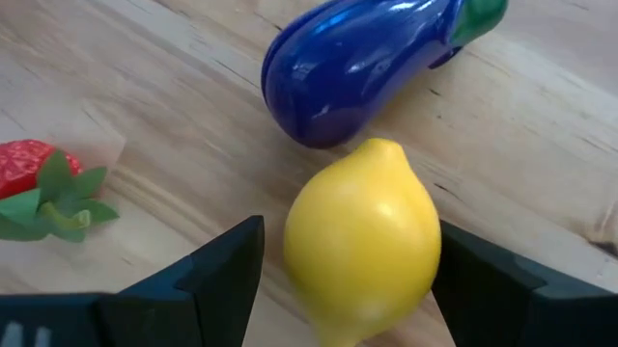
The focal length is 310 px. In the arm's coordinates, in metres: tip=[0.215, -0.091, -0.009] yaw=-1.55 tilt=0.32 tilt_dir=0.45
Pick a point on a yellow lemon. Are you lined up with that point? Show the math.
Yellow lemon: at (362, 240)
Spot straight below the gripper: (344, 228)
Offset right in the image ≈ 0.005 m
Offset up in the image ≈ 0.005 m, after correcting for the viewing angle (in raw pixels, the point is below the landing spot)
Image right, in the arm's axes = (cos(yaw), sin(yaw)) = (cos(-1.55), sin(-1.55)) = (0.021, -1.000)
Image up, in the arm's axes = (-sin(yaw), cos(yaw)) = (1.000, 0.021)
Move = offset right * image right + offset up * image up = 0.005 * (0.021, -1.000) + 0.005 * (1.000, 0.021) = (0.005, -0.005) m
Target = tip + move = (0.215, -0.091) + (0.005, -0.005) = (0.220, -0.096) m
Distance to move = sqrt(0.005^2 + (-0.005)^2) = 0.007 m
Lined up (within 0.02 m)? 0.007 < 0.02, so yes
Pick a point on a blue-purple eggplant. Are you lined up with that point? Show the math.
Blue-purple eggplant: at (362, 63)
Spot straight below the gripper: (344, 228)
Offset right in the image ≈ 0.005 m
Offset up in the image ≈ 0.050 m
Image right, in the arm's axes = (cos(yaw), sin(yaw)) = (cos(-1.55), sin(-1.55)) = (0.021, -1.000)
Image up, in the arm's axes = (-sin(yaw), cos(yaw)) = (1.000, 0.021)
Move = offset right * image right + offset up * image up = 0.005 * (0.021, -1.000) + 0.050 * (1.000, 0.021) = (0.050, -0.004) m
Target = tip + move = (0.215, -0.091) + (0.050, -0.004) = (0.265, -0.095) m
Distance to move = sqrt(0.050^2 + (-0.004)^2) = 0.050 m
Lined up (within 0.02 m)? 0.050 >= 0.02, so no
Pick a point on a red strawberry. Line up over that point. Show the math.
Red strawberry: at (32, 172)
Spot straight below the gripper: (344, 228)
Offset right in the image ≈ -0.098 m
Offset up in the image ≈ 0.020 m
Image right, in the arm's axes = (cos(yaw), sin(yaw)) = (cos(-1.55), sin(-1.55)) = (0.021, -1.000)
Image up, in the arm's axes = (-sin(yaw), cos(yaw)) = (1.000, 0.021)
Move = offset right * image right + offset up * image up = -0.098 * (0.021, -1.000) + 0.020 * (1.000, 0.021) = (0.018, 0.098) m
Target = tip + move = (0.215, -0.091) + (0.018, 0.098) = (0.233, 0.007) m
Distance to move = sqrt(0.018^2 + 0.098^2) = 0.100 m
Lined up already (within 0.02 m)? 0.100 >= 0.02, so no
